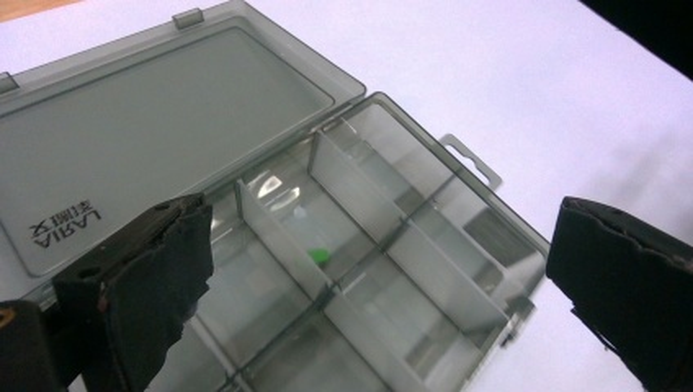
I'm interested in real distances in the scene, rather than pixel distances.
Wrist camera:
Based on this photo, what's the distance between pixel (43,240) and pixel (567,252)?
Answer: 19.6 cm.
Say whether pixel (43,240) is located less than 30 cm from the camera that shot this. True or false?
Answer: True.
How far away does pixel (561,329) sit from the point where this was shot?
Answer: 20.2 cm.
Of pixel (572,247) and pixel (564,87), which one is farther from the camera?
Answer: Pixel (564,87).
